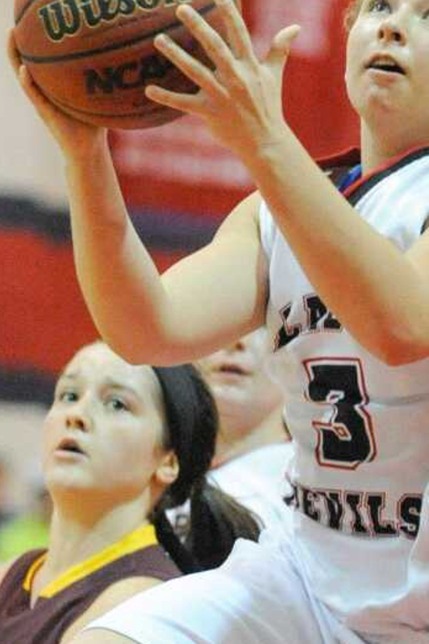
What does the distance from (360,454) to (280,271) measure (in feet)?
1.26

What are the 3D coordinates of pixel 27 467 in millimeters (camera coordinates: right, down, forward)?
(-1227, 952, 25459)

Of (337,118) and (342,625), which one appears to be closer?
(342,625)

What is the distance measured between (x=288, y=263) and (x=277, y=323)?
0.11m

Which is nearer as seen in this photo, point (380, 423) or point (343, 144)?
point (380, 423)

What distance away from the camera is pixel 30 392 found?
25491 millimetres

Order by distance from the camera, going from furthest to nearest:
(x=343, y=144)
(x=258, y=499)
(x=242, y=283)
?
(x=343, y=144)
(x=258, y=499)
(x=242, y=283)

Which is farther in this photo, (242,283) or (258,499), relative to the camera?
(258,499)

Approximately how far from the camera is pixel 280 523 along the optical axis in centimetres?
698

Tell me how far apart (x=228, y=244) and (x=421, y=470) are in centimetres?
62

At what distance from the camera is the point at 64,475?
248 inches

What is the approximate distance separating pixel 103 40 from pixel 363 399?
69 centimetres

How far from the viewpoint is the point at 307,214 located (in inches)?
191

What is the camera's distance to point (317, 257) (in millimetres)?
4877

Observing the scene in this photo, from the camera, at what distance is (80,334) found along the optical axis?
25757mm

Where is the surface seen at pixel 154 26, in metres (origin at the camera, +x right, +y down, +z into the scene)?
(-0.08, -0.39, 5.14)

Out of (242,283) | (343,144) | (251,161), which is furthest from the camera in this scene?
(343,144)

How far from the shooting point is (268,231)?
19.5ft

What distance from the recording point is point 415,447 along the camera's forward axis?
17.9ft

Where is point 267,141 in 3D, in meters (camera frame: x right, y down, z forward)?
(0.07, -0.23, 4.89)

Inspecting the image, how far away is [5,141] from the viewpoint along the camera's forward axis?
82.9ft

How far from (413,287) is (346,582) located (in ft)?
2.47

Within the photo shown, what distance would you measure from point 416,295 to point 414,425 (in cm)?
56
